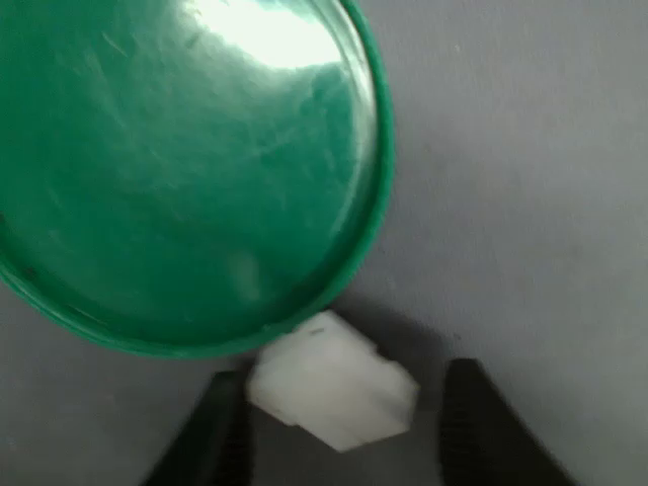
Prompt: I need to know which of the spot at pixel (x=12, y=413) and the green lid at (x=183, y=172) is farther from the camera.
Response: the spot at pixel (x=12, y=413)

